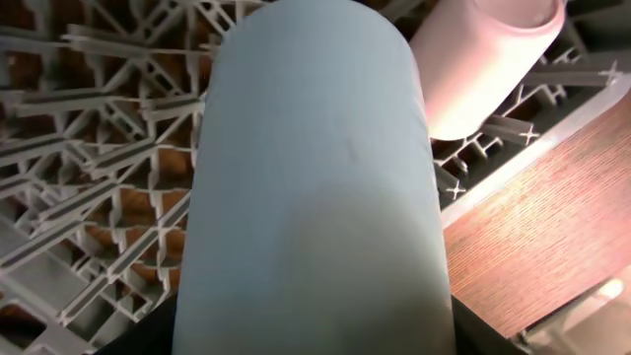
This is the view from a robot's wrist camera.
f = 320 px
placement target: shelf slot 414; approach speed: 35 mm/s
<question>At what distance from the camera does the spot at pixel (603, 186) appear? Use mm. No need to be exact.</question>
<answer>299</answer>
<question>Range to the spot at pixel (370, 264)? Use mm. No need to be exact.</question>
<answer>62</answer>
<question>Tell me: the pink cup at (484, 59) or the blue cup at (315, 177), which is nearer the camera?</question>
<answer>blue cup</answer>
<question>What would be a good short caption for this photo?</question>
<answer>Close-up of cups over a dish rack</answer>
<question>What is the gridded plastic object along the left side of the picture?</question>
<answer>It looks like a grey plastic dish rack.</answer>
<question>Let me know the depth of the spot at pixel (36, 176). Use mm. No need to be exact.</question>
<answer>274</answer>
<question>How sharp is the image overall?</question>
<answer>Somewhat soft and blurry</answer>
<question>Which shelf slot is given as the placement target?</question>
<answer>The placement target is shelf slot 414.</answer>
